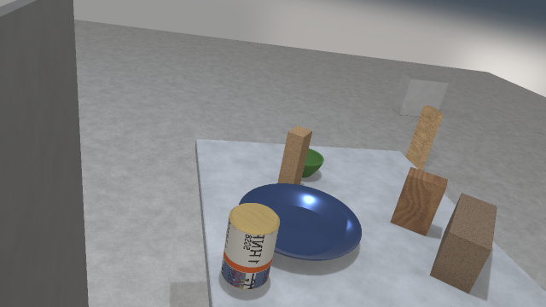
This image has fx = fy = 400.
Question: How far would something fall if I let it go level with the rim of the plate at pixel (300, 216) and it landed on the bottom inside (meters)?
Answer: Approximately 0.027 metres

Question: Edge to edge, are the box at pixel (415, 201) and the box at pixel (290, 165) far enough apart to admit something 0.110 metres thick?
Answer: Yes

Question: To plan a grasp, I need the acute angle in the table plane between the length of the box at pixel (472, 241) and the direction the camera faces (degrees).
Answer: Approximately 26 degrees

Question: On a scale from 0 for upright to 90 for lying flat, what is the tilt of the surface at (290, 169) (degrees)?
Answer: Approximately 0 degrees

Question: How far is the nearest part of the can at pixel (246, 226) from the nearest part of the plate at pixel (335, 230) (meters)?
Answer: Approximately 0.008 metres

